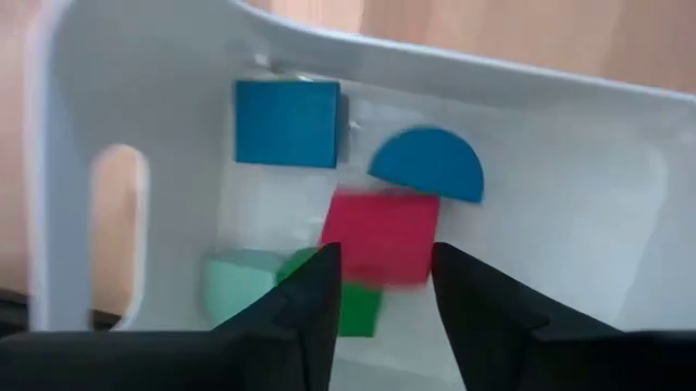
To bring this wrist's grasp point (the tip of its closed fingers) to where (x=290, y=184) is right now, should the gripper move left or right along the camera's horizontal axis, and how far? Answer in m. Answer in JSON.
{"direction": "left", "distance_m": 0.036}

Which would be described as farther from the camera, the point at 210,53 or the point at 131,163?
the point at 131,163

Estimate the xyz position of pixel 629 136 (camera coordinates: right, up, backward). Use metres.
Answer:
(0.110, 0.025, -0.137)

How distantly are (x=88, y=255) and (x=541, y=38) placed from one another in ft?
0.54

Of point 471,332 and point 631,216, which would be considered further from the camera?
point 631,216

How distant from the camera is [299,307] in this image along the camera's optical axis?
0.07 meters

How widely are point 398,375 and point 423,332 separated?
0.03 m

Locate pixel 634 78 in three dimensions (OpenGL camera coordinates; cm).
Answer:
(10.9, 4.6, -13.3)

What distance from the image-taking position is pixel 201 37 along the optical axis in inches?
3.94

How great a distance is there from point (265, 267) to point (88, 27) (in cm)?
10.0

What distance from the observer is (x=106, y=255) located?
0.17 metres

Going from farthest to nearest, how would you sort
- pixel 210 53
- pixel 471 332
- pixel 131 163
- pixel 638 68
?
pixel 131 163, pixel 638 68, pixel 210 53, pixel 471 332

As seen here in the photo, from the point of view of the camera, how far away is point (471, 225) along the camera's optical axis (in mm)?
151

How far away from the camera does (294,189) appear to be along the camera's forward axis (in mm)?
154

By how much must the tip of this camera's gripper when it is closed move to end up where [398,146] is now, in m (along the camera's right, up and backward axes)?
(0.007, 0.038, -0.017)

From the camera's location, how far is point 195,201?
0.14 metres

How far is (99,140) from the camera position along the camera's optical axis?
3.43 inches

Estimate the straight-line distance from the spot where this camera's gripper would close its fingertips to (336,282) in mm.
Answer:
25

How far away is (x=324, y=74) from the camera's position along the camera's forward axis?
0.456ft

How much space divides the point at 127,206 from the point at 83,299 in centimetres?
8.3

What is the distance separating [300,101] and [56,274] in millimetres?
85

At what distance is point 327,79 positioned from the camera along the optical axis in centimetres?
14.2

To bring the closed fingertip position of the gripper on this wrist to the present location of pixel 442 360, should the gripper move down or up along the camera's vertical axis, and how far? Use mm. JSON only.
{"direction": "down", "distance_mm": 57}

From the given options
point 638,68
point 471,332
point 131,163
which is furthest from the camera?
point 131,163

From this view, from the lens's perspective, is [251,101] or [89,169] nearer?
[89,169]

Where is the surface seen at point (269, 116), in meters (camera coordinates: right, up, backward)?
(-0.030, 0.030, -0.128)

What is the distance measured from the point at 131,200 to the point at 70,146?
0.305 feet
